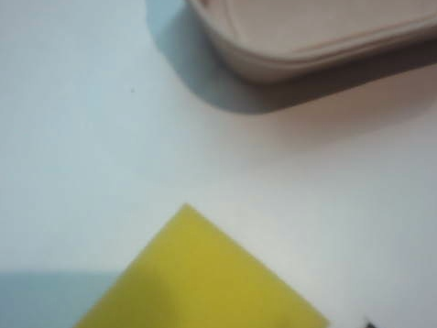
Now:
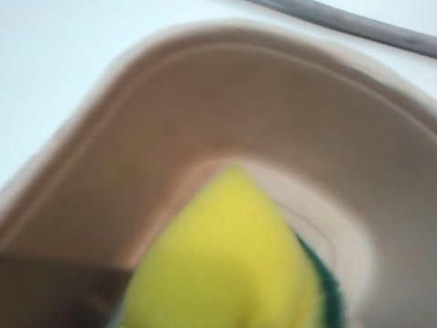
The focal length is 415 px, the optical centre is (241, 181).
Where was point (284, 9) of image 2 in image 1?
out of view
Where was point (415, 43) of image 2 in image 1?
out of view
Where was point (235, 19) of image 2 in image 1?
out of view
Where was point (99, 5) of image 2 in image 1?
out of view
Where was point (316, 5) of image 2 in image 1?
out of view
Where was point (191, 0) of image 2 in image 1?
out of view
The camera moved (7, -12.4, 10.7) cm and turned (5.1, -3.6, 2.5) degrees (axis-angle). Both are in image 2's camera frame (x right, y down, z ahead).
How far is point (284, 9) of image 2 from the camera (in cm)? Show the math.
Same point in image 1: out of view, so can't triangulate
Depth ≈ 18.2 cm
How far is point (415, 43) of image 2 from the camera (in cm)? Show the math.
Same point in image 1: out of view, so can't triangulate
Depth ≈ 18.0 cm
